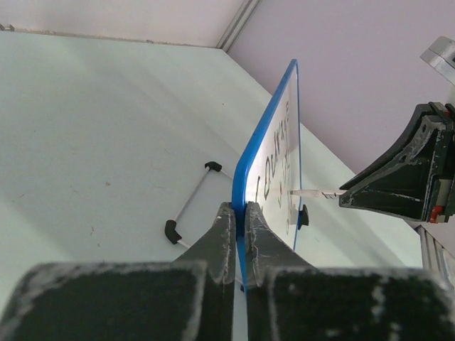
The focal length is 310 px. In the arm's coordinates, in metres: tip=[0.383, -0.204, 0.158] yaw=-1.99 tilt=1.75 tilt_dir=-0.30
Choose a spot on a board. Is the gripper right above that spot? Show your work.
Board: at (262, 161)
Where the gripper would land: (132, 335)
Error right in the picture ≈ 0.009 m
Error up in the picture ≈ 0.040 m
Picture right, in the arm's axes = (cos(yaw), sin(yaw)) = (cos(-1.99), sin(-1.99)) = (-0.407, -0.913)
Picture up, in the arm's axes = (-sin(yaw), cos(yaw)) = (0.913, -0.407)
Move = error right × picture right + error up × picture up = 0.009 × (-0.407, -0.913) + 0.040 × (0.913, -0.407) = (0.033, -0.024) m
Goal = tip + move = (0.383, -0.204) + (0.033, -0.024) = (0.416, -0.228) m
Distance to move = √(0.033² + (-0.024)²) = 0.041 m
Lined up (within 0.02 m)? 0.041 ≥ 0.02, so no
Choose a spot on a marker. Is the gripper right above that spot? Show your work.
Marker: at (308, 193)
Where the gripper would land: (132, 335)
Error right in the picture ≈ 0.122 m
Error up in the picture ≈ 0.143 m
Picture right, in the arm's axes = (cos(yaw), sin(yaw)) = (cos(-1.99), sin(-1.99)) = (-0.407, -0.913)
Picture up, in the arm's axes = (-sin(yaw), cos(yaw)) = (0.913, -0.407)
Move = error right × picture right + error up × picture up = 0.122 × (-0.407, -0.913) + 0.143 × (0.913, -0.407) = (0.081, -0.170) m
Goal = tip + move = (0.383, -0.204) + (0.081, -0.170) = (0.464, -0.374) m
Distance to move = √(0.081² + (-0.170)²) = 0.188 m
Lined up (within 0.02 m)? 0.188 ≥ 0.02, so no
